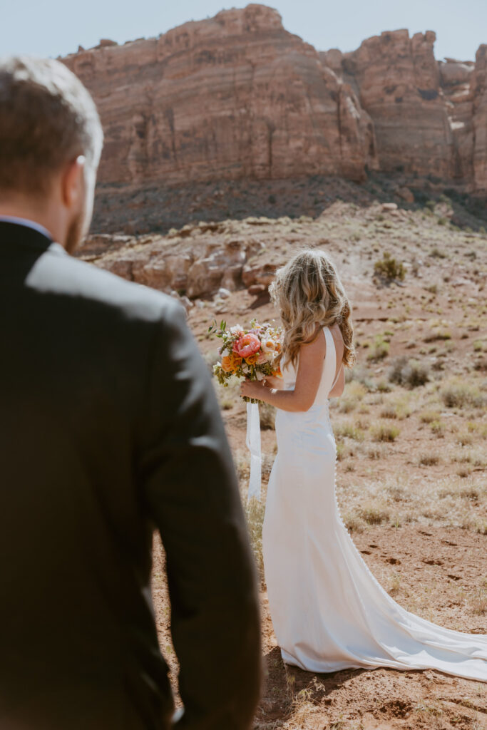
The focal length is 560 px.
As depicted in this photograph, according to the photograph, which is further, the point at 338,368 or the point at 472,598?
the point at 472,598

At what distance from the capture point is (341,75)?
195 feet

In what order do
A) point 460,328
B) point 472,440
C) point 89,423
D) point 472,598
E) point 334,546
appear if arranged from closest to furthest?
point 89,423
point 334,546
point 472,598
point 472,440
point 460,328

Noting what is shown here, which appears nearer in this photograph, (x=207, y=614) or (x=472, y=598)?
(x=207, y=614)

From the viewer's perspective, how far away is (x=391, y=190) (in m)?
50.1

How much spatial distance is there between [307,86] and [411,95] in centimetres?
1547

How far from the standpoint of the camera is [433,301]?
83.7 feet

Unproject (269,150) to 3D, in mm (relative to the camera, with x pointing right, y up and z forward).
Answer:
(2245, 18296, 47562)

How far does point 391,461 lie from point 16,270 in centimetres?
871

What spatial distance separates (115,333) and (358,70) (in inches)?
2686

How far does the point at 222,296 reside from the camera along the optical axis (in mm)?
28688

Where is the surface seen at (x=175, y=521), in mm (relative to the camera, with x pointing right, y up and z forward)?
(-125, -288, 1027)

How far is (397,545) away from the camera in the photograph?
6055mm

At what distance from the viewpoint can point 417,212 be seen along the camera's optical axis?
46656 mm

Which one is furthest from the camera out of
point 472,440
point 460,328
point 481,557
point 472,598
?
point 460,328

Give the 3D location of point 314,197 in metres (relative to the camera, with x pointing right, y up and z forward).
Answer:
(5.61, 13.15, 43.97)

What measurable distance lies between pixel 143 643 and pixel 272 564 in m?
2.85

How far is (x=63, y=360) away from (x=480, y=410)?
11.5m

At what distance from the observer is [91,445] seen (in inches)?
40.1

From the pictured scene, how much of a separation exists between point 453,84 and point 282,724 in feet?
237

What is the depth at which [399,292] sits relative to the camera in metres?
27.0

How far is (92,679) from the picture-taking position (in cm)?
106

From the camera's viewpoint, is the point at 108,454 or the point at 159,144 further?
the point at 159,144
